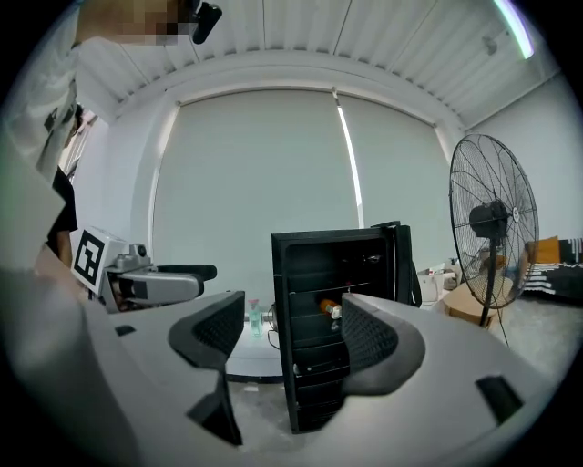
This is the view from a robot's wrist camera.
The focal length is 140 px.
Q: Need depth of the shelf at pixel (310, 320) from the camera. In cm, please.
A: It's roughly 59.3 cm from the lens.
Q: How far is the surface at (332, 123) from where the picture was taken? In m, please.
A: About 1.084 m from the camera.
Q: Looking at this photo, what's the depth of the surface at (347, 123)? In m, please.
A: Its depth is about 1.097 m.
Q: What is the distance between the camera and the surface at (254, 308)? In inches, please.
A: The depth is 32.4 in.
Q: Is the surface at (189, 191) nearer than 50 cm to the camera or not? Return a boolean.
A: False
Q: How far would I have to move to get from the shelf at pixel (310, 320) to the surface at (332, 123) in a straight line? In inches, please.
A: It comes to 61.6 in.
